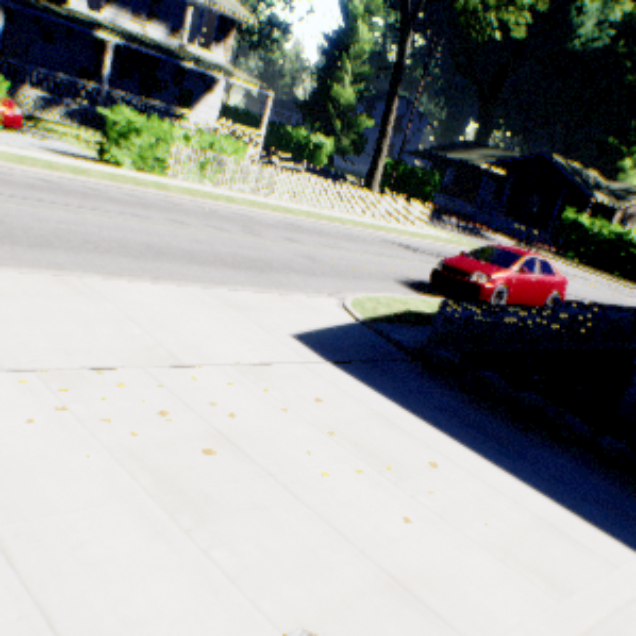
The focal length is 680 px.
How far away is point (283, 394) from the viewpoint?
8.45 m

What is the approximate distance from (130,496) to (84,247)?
8.15 m

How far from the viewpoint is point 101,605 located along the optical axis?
415cm

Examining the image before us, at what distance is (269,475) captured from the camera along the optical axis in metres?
6.34

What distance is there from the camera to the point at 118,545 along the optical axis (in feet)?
15.6

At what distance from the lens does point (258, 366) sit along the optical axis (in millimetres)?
9163

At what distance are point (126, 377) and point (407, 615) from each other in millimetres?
4266

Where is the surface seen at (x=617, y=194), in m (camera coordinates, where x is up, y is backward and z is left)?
(10.01, -57.81, -25.32)

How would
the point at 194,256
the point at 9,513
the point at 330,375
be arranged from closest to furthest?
the point at 9,513
the point at 330,375
the point at 194,256

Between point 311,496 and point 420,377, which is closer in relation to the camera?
point 311,496

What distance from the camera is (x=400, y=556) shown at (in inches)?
219

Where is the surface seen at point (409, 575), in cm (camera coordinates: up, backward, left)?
(-212, -532, -75)

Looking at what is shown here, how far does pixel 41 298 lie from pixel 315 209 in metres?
21.3

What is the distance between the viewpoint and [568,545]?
258 inches

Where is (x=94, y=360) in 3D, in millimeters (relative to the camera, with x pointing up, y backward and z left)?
(-535, -7864, 2525)

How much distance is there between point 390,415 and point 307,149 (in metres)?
61.4

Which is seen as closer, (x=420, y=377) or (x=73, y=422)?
(x=73, y=422)

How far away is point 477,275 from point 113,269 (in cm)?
961

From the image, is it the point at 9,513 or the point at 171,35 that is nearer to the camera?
the point at 9,513

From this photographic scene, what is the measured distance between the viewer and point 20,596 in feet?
13.3

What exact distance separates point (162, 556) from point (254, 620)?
857 mm

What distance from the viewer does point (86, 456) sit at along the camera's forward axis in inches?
229

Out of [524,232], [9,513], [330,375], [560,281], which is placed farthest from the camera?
[524,232]
